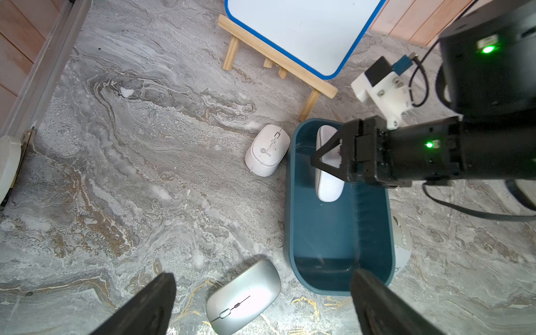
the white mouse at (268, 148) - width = 2.2in
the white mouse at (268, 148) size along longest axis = 3.7in
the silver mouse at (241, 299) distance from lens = 10.2in
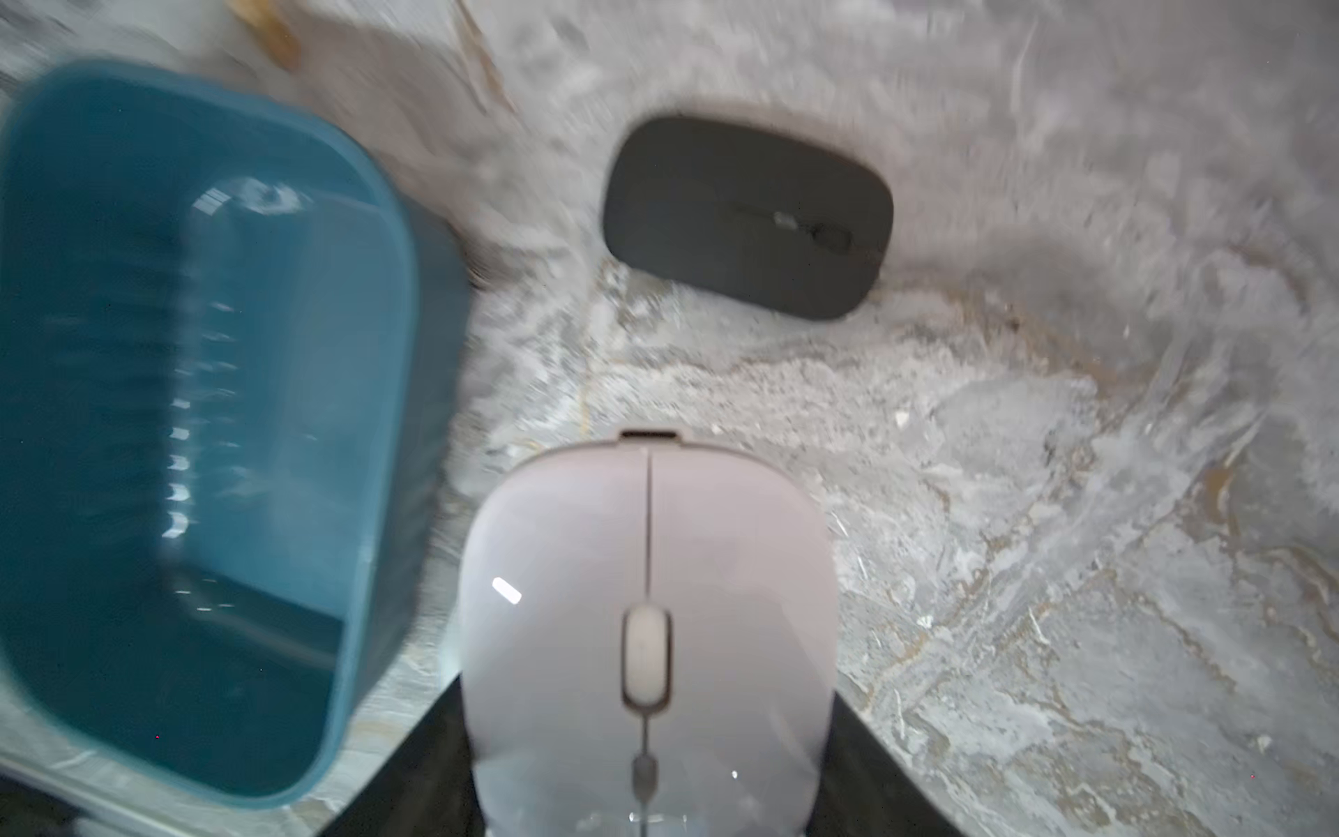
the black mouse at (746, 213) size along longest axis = 4.2in
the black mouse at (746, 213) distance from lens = 6.9in
